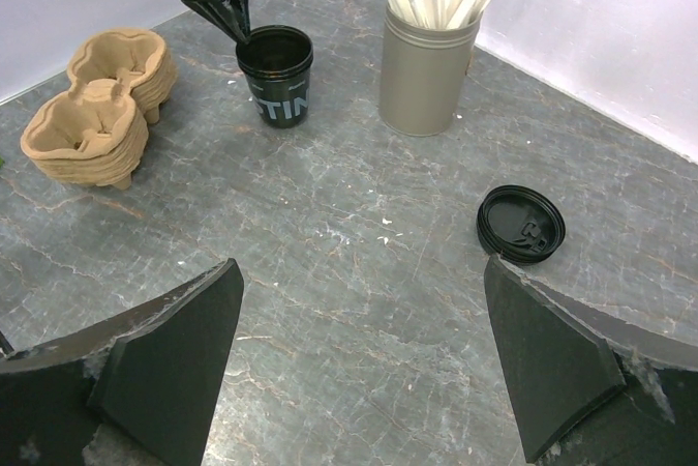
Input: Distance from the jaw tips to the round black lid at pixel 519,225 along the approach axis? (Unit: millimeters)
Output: approx. 224 mm
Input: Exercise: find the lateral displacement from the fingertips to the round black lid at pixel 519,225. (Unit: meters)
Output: 0.169 m right
